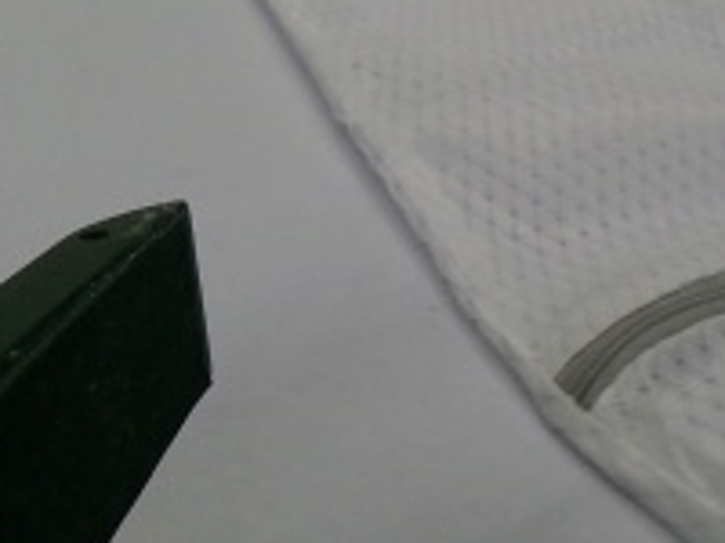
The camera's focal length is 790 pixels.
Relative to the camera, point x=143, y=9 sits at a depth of 29.4 cm.
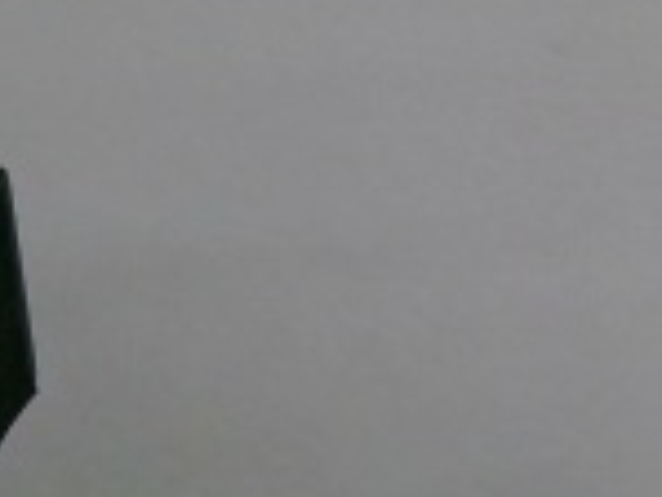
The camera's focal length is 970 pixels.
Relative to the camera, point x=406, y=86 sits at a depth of 24.0 cm.
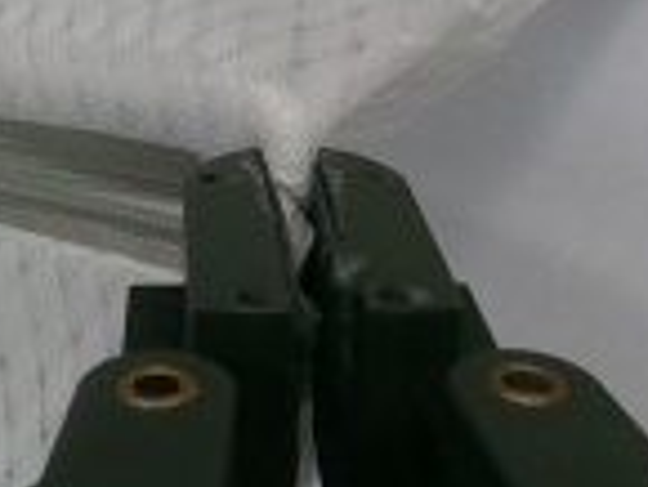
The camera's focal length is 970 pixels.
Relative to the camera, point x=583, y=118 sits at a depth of 19.7 cm.
